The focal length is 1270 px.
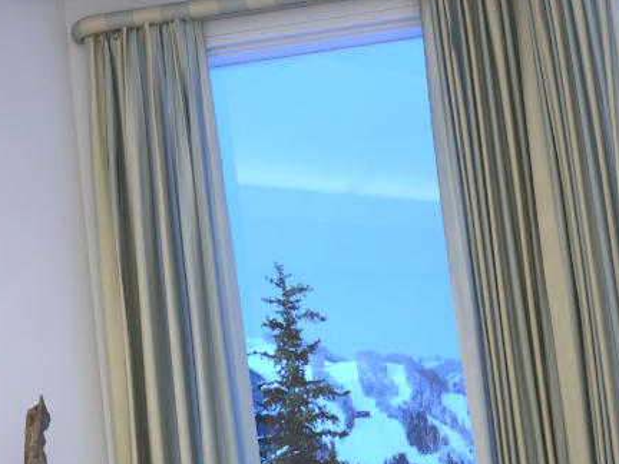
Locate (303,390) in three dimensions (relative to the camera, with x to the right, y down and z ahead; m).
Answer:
(-0.02, 0.42, 3.39)

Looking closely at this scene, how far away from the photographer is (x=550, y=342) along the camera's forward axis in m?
3.21

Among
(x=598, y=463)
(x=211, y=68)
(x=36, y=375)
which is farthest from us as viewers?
(x=211, y=68)

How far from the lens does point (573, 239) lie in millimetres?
3160

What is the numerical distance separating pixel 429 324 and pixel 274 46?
85 centimetres

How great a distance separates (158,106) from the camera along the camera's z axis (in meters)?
3.44

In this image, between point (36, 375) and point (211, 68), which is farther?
point (211, 68)

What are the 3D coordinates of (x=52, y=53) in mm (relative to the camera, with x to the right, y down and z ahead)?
(-692, -472, 3539)

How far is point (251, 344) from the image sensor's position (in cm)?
343

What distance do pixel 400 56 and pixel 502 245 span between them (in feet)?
1.98

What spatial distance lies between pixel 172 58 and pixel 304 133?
40 centimetres

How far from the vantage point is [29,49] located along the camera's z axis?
11.5 ft

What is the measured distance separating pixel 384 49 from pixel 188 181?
0.65 meters

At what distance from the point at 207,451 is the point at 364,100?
1040 mm

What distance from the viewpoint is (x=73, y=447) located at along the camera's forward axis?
3.30 m

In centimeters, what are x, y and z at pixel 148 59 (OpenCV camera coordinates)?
(-42, -45, 346)

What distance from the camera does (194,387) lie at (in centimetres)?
332

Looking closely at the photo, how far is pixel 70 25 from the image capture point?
11.8ft

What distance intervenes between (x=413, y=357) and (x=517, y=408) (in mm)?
333

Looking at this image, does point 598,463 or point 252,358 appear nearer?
point 598,463

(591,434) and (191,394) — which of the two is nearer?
(591,434)

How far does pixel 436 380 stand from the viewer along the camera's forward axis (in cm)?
335

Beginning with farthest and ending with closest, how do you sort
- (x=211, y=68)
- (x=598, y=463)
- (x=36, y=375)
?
(x=211, y=68), (x=36, y=375), (x=598, y=463)
